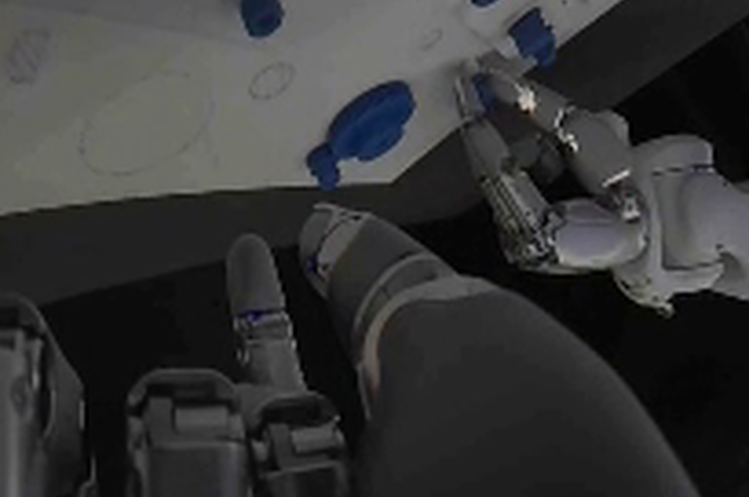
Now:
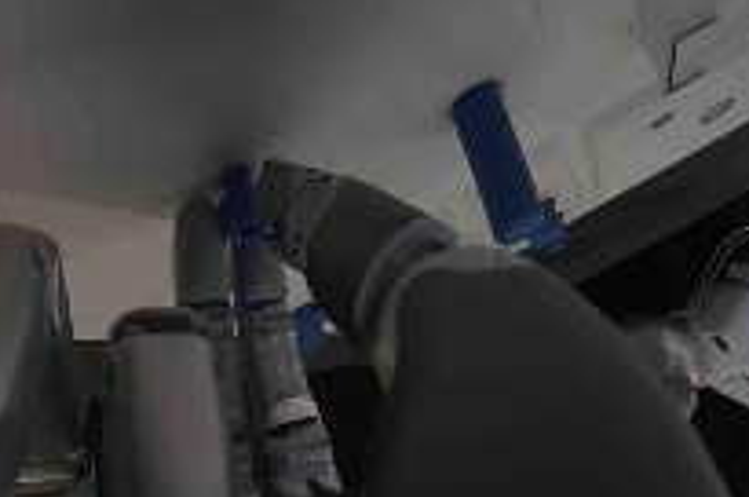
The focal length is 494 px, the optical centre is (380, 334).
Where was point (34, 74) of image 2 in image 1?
out of view
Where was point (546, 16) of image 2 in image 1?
out of view
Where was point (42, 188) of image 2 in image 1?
[94, 9]
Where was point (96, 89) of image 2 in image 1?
out of view
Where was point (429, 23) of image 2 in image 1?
out of view
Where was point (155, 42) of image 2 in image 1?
out of view
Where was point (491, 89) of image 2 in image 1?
out of view
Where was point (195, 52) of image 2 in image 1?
out of view
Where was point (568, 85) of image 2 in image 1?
out of view
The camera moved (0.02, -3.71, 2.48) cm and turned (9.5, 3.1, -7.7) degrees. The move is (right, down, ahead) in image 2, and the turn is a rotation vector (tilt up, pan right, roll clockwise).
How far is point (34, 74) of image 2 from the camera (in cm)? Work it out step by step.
Match in image 1: out of view, so can't triangulate
Estimated depth ≈ 7.0 cm
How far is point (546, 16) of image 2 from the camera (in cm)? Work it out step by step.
Match in image 1: out of view, so can't triangulate
Estimated depth ≈ 13.5 cm
